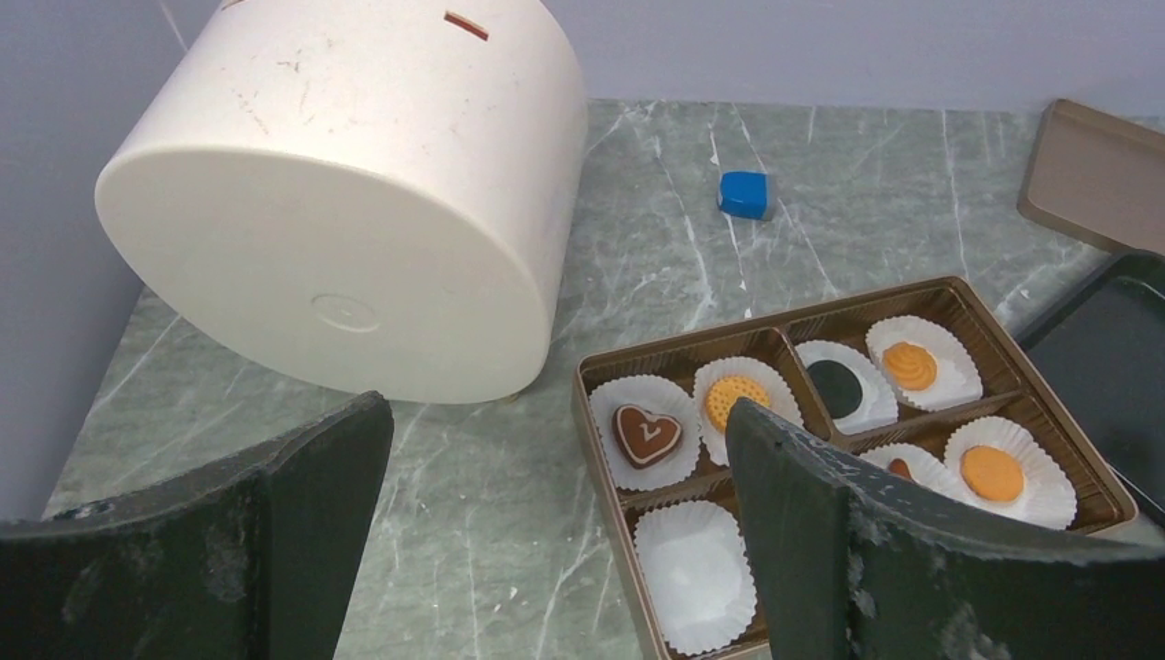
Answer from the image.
- Need the closer of the heart and the white drum to the camera.
- the white drum
- which of the brown box and the orange spiral does the camera see from farther away
- the orange spiral
- the heart, width
No need to be exact.
- 46 millimetres
- Please work out how wide the plain orange round is. No need to be exact.
- 46 millimetres
- How far does the desk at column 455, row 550 lie from the point of view of this shot? No need to be exact.
- 388 millimetres
- If I drew a straight line from the plain orange round at column 992, row 470 to the brown box at column 592, row 426, how long would it be? No need to be exact.
- 296 millimetres
- camera to the empty cup distance pls
No need to be exact.
- 383 millimetres
